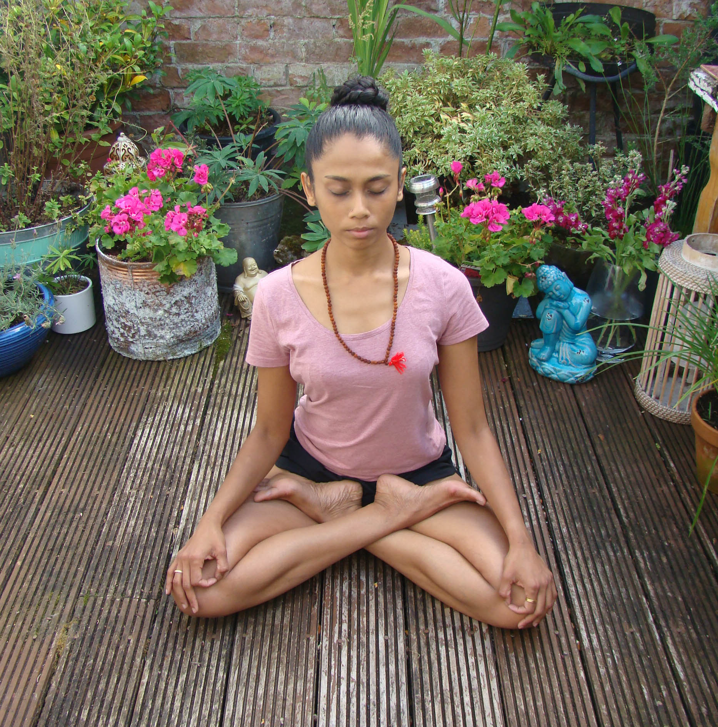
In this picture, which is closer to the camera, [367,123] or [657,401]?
[367,123]

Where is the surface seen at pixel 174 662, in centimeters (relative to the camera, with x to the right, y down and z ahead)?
(-47, 76, 168)

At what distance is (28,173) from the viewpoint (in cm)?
284

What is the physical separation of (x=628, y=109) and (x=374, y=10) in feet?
4.18

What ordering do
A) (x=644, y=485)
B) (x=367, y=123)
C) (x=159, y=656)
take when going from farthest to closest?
1. (x=644, y=485)
2. (x=159, y=656)
3. (x=367, y=123)

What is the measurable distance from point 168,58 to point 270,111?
569 mm

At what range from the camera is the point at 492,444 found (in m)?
1.73

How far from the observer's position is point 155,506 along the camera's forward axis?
2.12 metres

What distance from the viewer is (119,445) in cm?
236

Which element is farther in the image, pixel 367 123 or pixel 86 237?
pixel 86 237

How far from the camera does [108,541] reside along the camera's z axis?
201 cm

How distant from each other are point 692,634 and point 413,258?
122 centimetres

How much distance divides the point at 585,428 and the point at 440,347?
992 mm

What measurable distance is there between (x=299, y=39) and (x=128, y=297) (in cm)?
165

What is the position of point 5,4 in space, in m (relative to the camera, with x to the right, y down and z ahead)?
(-1.60, -1.63, 3.01)

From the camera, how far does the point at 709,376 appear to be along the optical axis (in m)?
2.01

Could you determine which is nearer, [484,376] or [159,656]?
[159,656]

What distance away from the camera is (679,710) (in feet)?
5.15

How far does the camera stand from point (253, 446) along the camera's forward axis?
1.75m

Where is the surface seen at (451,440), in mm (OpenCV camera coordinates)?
(333, 277, 2377)

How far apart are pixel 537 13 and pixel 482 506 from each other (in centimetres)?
234

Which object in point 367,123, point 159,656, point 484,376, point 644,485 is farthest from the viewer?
point 484,376

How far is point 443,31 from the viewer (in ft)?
10.7
